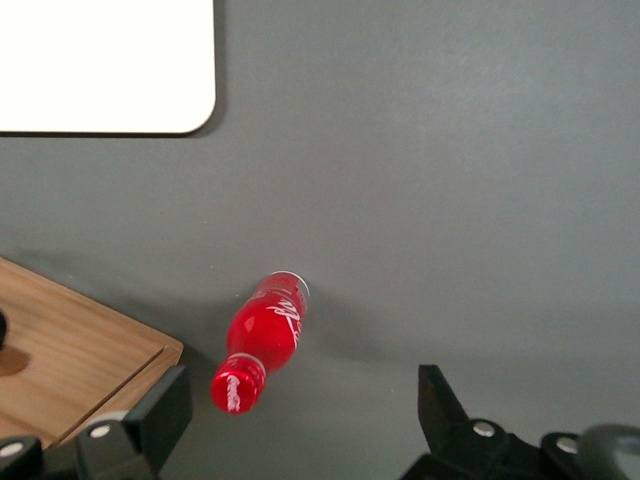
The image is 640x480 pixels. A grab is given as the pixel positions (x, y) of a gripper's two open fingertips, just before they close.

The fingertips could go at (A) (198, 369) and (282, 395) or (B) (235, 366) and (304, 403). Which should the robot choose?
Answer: A

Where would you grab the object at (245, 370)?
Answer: [[208, 351], [281, 383]]

